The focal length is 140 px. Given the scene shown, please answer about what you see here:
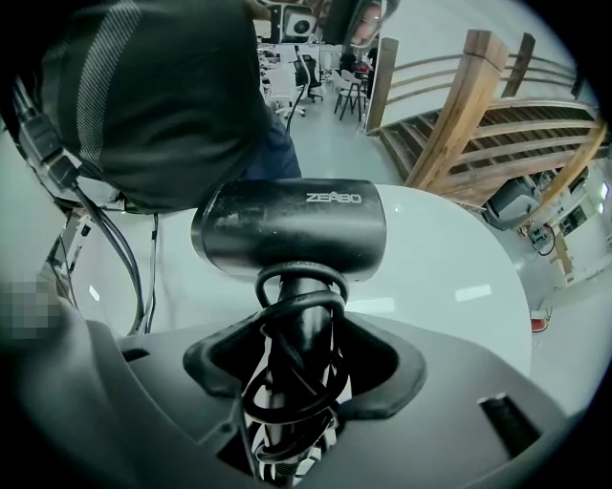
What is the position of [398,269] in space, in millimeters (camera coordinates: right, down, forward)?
(107, 32, 148)

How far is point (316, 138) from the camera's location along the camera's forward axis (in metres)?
1.544

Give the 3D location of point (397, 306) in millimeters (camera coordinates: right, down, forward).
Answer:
(101, 70, 135)

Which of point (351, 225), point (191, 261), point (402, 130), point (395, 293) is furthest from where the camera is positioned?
point (402, 130)

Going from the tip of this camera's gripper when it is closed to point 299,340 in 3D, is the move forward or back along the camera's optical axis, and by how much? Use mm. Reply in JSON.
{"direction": "back", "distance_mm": 25}

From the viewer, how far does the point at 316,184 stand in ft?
0.322

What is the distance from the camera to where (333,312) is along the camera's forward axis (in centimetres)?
9.2

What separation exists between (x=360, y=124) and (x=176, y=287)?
8.118 ft

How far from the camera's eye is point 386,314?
0.135m

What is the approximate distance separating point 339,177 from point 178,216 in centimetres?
130.3

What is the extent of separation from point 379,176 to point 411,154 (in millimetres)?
468

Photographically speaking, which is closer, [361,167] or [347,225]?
[347,225]

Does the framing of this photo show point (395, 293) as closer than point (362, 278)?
No

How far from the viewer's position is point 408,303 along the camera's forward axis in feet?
0.440

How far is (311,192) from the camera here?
0.095m

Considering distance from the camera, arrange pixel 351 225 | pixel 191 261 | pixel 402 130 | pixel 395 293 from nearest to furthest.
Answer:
pixel 351 225 < pixel 395 293 < pixel 191 261 < pixel 402 130

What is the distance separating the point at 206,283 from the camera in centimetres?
16.8

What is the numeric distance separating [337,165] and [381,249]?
1474mm

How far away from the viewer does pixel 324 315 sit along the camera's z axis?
0.285 ft

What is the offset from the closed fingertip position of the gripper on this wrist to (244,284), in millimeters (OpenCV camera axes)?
(-66, -3, 57)

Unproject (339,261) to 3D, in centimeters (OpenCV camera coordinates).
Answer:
(2.3, 1.3, 9.5)

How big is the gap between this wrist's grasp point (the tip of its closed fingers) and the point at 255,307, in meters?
0.070

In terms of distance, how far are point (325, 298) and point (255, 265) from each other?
0.053 meters

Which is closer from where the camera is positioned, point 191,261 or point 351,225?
point 351,225

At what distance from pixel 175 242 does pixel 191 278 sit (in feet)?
0.261

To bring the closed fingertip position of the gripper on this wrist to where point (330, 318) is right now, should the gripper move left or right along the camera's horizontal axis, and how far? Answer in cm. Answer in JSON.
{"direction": "right", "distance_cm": 2.4}

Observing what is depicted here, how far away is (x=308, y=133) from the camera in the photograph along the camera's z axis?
63.62 inches
